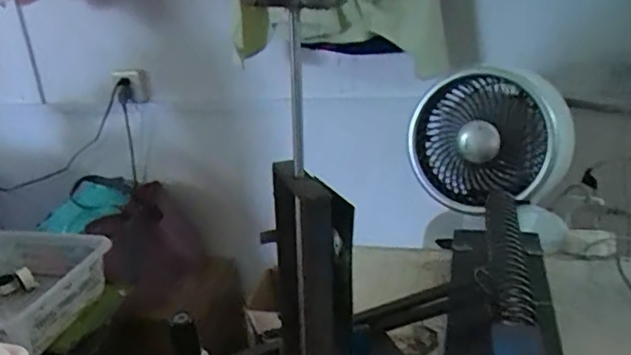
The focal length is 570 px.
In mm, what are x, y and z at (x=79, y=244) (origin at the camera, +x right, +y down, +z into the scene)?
(-530, 150, 1282)

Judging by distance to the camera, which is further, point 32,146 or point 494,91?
point 32,146

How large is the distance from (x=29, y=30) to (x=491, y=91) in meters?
1.271

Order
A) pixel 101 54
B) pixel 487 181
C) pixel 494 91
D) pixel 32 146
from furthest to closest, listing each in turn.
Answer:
1. pixel 32 146
2. pixel 101 54
3. pixel 487 181
4. pixel 494 91

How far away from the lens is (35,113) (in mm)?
1611

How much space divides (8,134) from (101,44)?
46.0 centimetres

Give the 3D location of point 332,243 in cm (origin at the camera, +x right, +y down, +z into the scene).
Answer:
(1.0, 3.8, 33.1)

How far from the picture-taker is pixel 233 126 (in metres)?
1.425

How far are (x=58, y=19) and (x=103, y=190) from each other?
1.503ft

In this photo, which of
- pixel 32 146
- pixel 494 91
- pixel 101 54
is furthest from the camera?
pixel 32 146

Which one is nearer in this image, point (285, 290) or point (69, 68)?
point (285, 290)

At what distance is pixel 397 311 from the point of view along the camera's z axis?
52.5 centimetres

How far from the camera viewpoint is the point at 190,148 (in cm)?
149.9

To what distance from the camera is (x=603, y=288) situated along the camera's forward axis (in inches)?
26.20

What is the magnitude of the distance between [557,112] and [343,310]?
0.523 meters

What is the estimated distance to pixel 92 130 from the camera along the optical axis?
5.076 ft

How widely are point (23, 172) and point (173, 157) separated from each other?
507mm

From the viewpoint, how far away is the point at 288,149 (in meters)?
1.390

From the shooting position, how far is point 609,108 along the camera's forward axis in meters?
1.329

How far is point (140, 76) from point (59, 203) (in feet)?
1.444

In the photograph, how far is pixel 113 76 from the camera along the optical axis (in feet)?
4.767

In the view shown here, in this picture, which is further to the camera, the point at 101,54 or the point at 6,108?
the point at 6,108

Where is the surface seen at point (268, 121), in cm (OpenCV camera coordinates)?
(-11.2, -13.3, 136.3)
